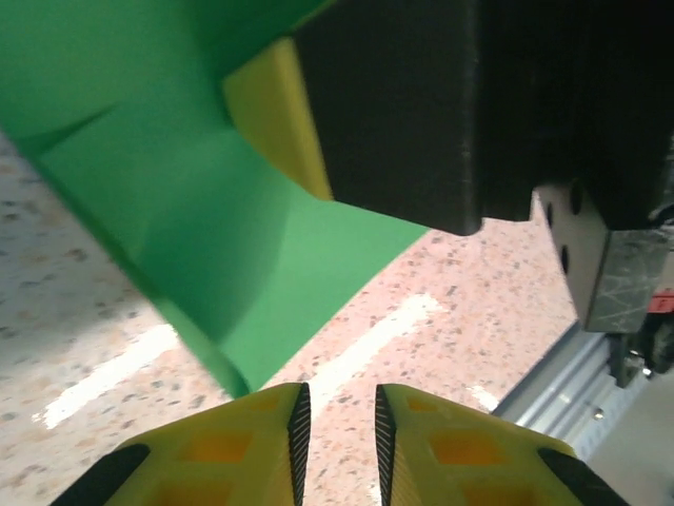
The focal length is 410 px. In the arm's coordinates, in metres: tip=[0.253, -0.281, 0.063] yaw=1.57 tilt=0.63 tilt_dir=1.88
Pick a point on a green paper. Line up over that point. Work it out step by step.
Green paper: pixel (249, 263)
Where the gripper would land: (253, 320)
Error right in the image ≈ 0.000 m
Error up in the image ≈ 0.020 m
Image right, in the arm's axes = (cos(yaw), sin(yaw)) = (cos(1.57), sin(1.57)) = (0.001, 1.000)
Image up, in the arm's axes = (-sin(yaw), cos(yaw)) = (-1.000, 0.001)
Move = error right × image right + error up × image up = 0.000 × (0.001, 1.000) + 0.020 × (-1.000, 0.001) = (-0.020, 0.000) m
Goal = tip + move = (0.253, -0.281) + (-0.020, 0.000) = (0.233, -0.281) m
Distance to move = √((-0.020)² + 0.000²) = 0.02000 m
Lined up already (within 0.02 m)? 0.02000 ≥ 0.02, so no
